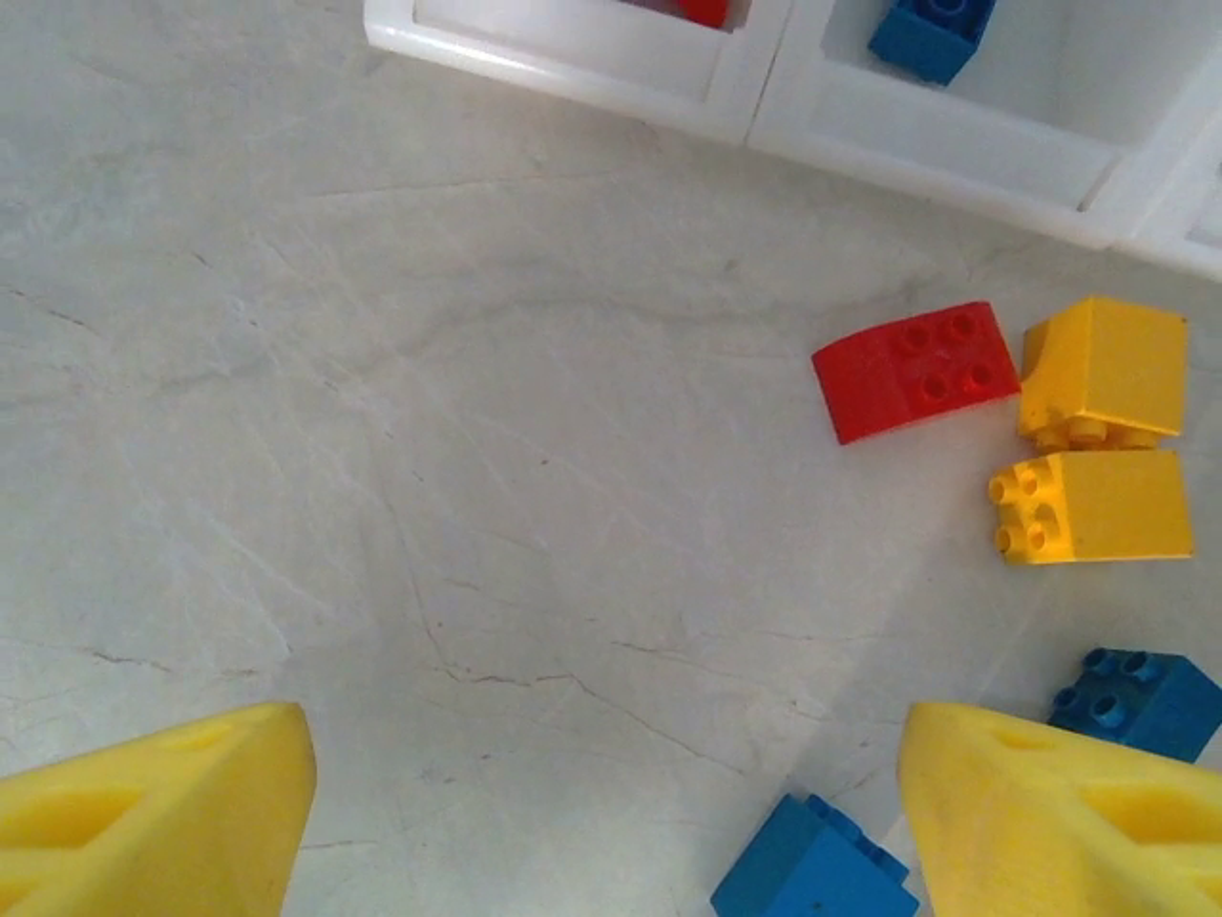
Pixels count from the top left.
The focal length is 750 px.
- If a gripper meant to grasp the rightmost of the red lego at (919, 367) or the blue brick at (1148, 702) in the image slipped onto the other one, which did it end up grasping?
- the red lego
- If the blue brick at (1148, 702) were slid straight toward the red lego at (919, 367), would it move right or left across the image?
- left
